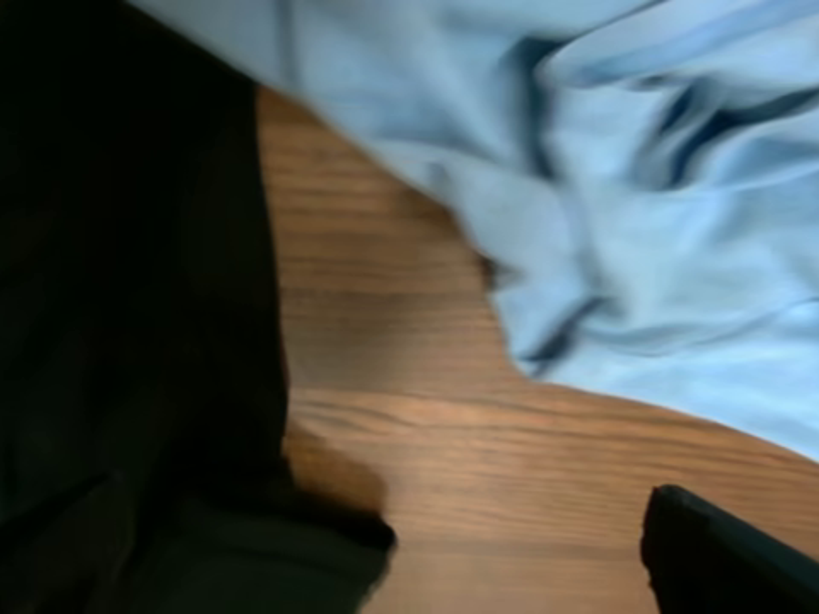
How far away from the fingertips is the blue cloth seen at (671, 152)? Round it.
My estimate: 16 cm.
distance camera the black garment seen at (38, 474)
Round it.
21 cm from the camera.
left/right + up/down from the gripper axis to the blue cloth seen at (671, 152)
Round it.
Aligning the claw with the blue cloth seen at (671, 152) in gripper coordinates takes 9 cm to the right and 4 cm up.
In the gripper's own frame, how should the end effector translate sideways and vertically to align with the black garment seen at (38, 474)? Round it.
Aligning the claw with the black garment seen at (38, 474) in gripper coordinates takes 13 cm to the left and 8 cm down.
